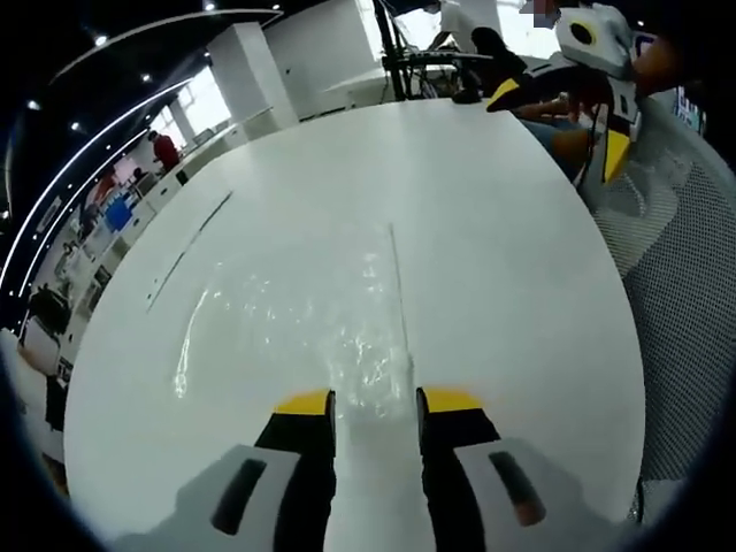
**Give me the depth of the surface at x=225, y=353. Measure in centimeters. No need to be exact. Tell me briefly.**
Close to 18 cm.

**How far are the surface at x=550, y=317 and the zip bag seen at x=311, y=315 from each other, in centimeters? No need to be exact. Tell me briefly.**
About 18 cm apart.

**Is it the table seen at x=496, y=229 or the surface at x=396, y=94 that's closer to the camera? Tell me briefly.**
The table seen at x=496, y=229.

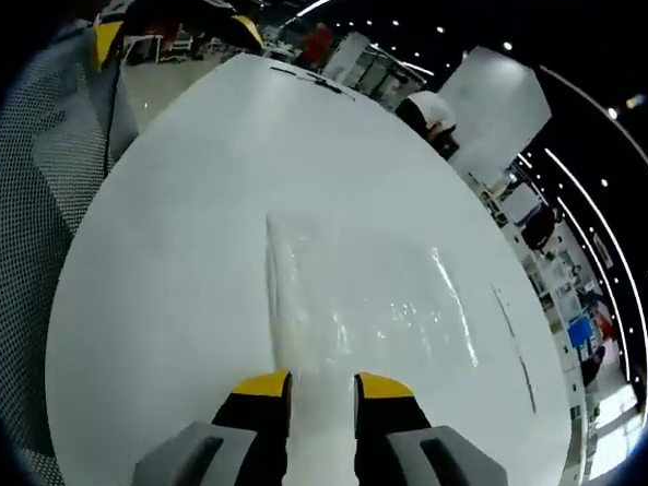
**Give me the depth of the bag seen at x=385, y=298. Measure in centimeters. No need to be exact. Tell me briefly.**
Close to 20 cm.

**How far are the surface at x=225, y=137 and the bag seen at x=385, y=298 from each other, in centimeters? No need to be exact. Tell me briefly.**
About 25 cm apart.

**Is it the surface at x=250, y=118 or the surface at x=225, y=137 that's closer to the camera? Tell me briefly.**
The surface at x=225, y=137.

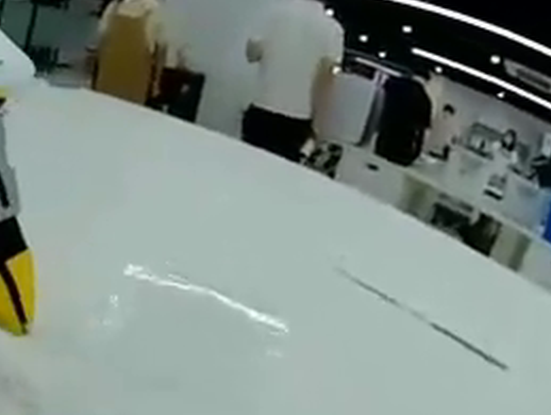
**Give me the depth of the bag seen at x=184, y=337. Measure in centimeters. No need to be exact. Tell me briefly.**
Close to 33 cm.

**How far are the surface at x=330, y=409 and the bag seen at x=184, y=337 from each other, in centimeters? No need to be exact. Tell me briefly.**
About 12 cm apart.

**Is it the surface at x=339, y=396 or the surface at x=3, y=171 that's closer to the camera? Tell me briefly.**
The surface at x=3, y=171.

